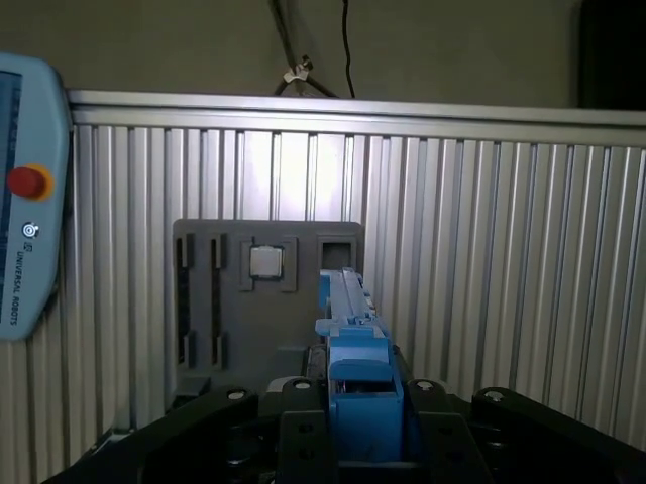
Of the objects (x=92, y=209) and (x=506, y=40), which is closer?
(x=92, y=209)

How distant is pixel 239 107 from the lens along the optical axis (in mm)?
424

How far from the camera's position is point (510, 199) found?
0.435m

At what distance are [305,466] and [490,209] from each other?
0.412m

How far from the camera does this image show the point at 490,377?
0.451 meters

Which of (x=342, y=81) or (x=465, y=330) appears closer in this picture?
(x=465, y=330)

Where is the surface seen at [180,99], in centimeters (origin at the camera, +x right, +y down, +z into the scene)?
(-15.3, -15.7, 42.2)

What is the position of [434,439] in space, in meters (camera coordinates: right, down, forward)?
(0.025, 0.043, 0.089)

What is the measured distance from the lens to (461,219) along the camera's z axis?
1.427 feet

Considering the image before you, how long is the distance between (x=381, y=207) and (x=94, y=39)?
1147 mm

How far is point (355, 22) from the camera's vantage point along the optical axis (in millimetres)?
1154

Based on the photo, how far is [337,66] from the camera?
1.146 meters

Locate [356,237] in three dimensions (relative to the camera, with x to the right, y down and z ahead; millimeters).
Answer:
(36, -10, 432)

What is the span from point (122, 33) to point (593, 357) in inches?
52.67

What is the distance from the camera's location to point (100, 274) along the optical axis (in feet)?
1.460

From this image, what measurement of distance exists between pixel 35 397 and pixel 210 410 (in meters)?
0.491

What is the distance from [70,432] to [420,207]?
1.579 feet

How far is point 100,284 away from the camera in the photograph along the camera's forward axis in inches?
17.56

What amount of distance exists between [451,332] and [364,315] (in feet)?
1.022

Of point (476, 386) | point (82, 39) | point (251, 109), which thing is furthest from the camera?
point (82, 39)

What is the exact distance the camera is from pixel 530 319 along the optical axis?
1.459 ft

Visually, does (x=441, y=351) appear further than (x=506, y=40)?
No

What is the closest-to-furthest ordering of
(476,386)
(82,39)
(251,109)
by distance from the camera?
(251,109) < (476,386) < (82,39)
